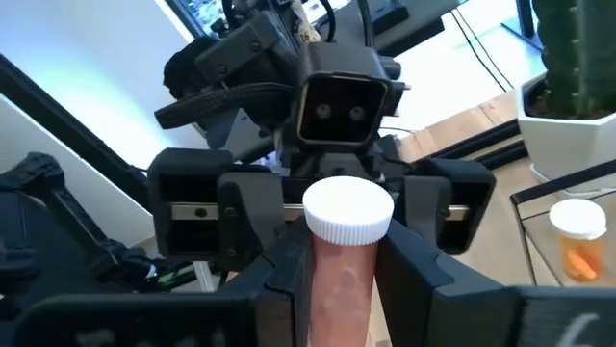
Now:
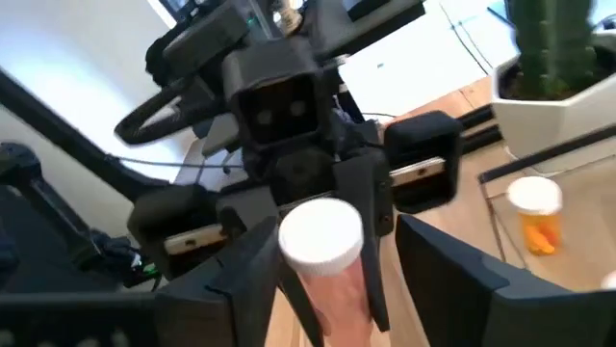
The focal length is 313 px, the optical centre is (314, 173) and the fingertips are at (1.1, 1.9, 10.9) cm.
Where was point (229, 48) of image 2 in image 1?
[261, 55]
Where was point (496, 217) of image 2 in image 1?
[528, 238]
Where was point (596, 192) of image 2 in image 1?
out of view
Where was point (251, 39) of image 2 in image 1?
[281, 47]
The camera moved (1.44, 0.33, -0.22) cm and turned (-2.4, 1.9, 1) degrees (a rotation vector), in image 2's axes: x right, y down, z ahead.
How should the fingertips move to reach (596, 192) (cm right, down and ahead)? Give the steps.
In image 1: out of view, so can't triangulate
Depth by eye ≈ 23.8 cm
Right of the camera ≈ 21.7 cm
Down from the camera ≈ 1.4 cm
From the fingertips = (right, down, depth) - fingertips = (21.7, 1.4, 23.8) - (1.1, 1.9, 10.9) = (20.6, -0.5, 12.9) cm
Would closing now pinch that exact spot? no
